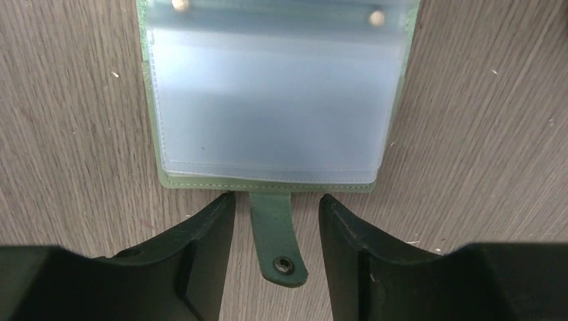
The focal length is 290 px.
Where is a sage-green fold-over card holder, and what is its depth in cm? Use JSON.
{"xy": [274, 73], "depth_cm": 10.7}
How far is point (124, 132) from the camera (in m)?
0.127
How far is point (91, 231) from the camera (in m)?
0.153
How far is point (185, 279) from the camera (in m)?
0.071
